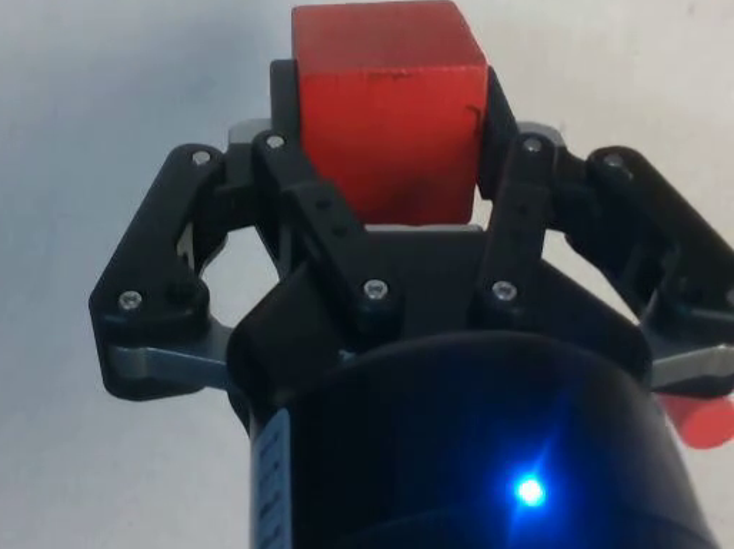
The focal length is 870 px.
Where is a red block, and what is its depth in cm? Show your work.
Position in the image: (393, 73)
Opposite edges: (300, 113), (484, 113)
Apparent span = 484 - 300 = 184 px
Actual span ≈ 4.1 cm
Depth = focal length × actual span / apparent span = 870 × 4.1 / 184 = 19.4 cm
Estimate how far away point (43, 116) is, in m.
0.386
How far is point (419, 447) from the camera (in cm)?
10.8
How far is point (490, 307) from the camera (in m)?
0.134
